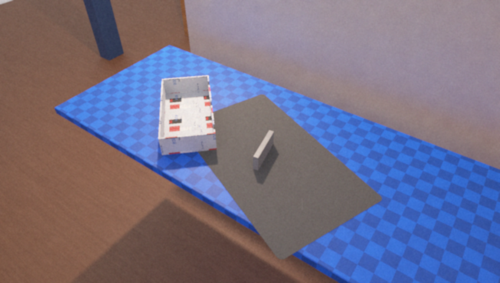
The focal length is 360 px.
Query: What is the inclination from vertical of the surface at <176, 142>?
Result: 0°
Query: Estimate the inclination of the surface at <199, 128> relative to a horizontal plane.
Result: 0°
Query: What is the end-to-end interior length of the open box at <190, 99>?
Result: 33.1 cm
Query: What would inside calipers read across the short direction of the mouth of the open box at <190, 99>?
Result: 16.5 cm
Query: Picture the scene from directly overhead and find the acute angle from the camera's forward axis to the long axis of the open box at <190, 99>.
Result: 8°
